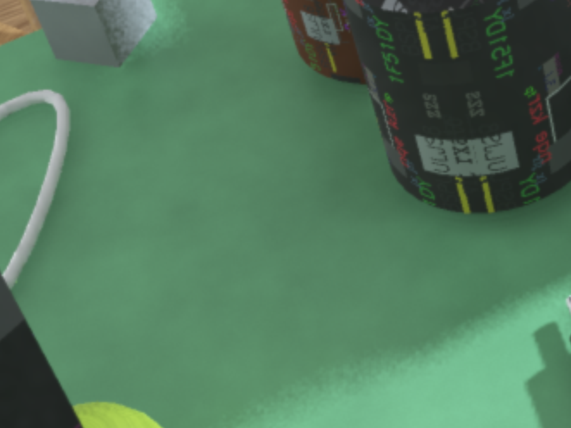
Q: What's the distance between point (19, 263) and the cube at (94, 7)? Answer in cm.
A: Approx. 12.8 centimeters
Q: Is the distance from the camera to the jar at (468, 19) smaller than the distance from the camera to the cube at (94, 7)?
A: Yes
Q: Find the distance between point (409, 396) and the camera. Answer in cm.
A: Approx. 58.1 centimeters
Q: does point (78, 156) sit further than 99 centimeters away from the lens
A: No
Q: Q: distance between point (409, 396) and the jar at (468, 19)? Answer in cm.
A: Approx. 13.1 centimeters
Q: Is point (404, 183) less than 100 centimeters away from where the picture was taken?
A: Yes
